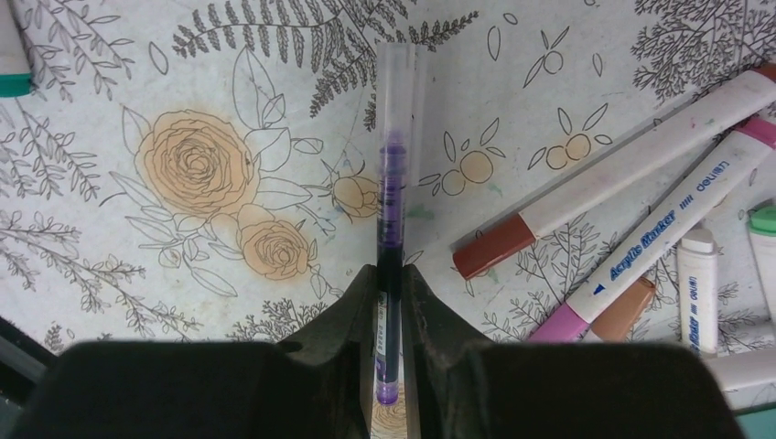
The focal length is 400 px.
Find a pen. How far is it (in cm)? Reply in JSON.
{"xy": [394, 54], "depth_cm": 12.3}
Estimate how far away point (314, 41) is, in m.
0.123
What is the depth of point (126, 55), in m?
0.122
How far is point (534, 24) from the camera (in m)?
0.123
